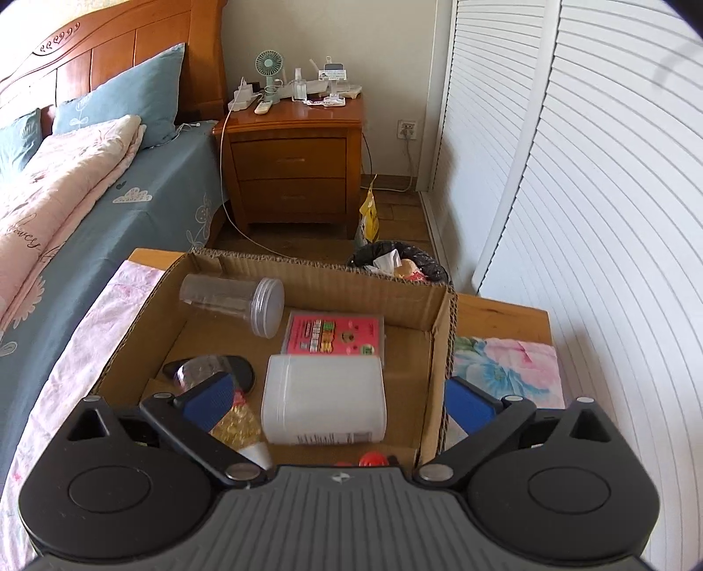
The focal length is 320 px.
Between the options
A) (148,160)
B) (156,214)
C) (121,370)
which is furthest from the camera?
(148,160)

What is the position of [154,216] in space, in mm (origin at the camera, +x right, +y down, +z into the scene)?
(-457, -208, 689)

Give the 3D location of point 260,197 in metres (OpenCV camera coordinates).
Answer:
(-0.287, -0.367, 1.096)

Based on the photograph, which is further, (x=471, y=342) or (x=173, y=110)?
(x=173, y=110)

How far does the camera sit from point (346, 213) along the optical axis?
45.10 inches

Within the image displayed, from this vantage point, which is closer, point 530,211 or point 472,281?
point 530,211

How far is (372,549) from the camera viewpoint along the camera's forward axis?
0.038 metres

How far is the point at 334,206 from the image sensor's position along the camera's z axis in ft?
3.689

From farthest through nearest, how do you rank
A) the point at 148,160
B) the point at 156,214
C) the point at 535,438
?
the point at 148,160
the point at 156,214
the point at 535,438

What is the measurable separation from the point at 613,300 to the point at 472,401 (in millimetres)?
345

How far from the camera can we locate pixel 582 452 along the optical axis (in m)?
0.053

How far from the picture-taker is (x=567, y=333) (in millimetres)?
397

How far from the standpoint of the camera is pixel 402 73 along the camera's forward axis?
1.044 metres

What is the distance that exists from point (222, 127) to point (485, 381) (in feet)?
3.333

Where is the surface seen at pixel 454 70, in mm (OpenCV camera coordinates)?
(404, -826, 912)

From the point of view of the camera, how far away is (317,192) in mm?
1079

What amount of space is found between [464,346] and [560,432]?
246 millimetres

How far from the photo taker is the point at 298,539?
0.132 ft

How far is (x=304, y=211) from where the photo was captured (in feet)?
3.745

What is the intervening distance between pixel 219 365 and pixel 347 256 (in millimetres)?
978

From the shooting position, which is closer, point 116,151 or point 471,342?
point 471,342

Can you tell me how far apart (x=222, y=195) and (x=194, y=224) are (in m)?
0.201

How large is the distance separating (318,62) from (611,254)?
1.199 m
